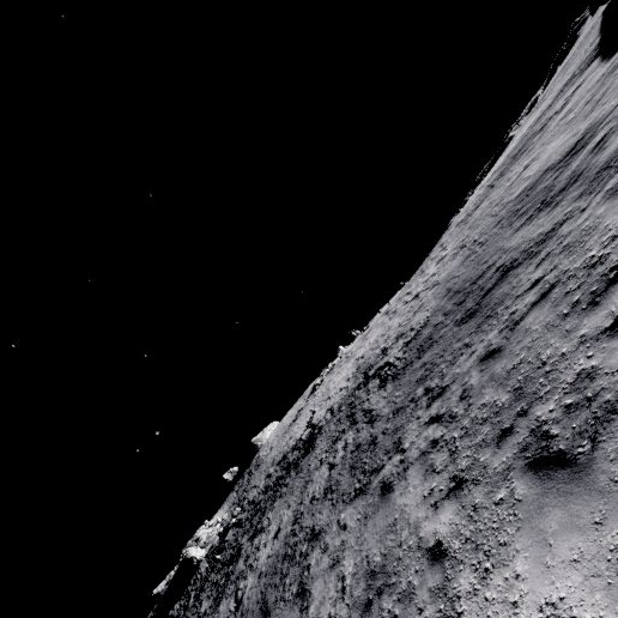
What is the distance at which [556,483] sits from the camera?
3912mm

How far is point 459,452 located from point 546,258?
16.5 ft

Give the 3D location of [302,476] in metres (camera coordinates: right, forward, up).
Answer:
(-0.25, 21.27, -9.27)

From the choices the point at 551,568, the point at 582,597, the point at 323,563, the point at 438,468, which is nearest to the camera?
the point at 582,597

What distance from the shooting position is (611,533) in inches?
115

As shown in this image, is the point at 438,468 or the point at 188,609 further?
the point at 188,609

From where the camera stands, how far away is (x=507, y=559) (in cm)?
398

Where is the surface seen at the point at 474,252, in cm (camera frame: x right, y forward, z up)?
(751, 1667, 254)

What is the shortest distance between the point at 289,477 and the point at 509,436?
23.1 m

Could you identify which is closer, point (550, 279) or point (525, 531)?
point (525, 531)

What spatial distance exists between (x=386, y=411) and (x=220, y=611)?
48.2 feet

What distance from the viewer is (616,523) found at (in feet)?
9.65

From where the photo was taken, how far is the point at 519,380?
19.9ft

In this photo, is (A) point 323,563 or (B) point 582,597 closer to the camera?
(B) point 582,597

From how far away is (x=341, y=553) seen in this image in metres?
9.62

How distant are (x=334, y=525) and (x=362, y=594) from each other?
4339mm

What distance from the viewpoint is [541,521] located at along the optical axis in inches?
150

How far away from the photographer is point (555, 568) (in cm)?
328

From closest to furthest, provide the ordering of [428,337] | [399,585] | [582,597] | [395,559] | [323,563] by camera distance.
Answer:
1. [582,597]
2. [399,585]
3. [395,559]
4. [323,563]
5. [428,337]

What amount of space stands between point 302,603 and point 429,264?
23.9 meters

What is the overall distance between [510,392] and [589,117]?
12729mm

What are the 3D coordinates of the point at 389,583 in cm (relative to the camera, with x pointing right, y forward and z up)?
(141, 643, -469)

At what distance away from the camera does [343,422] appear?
20.1m
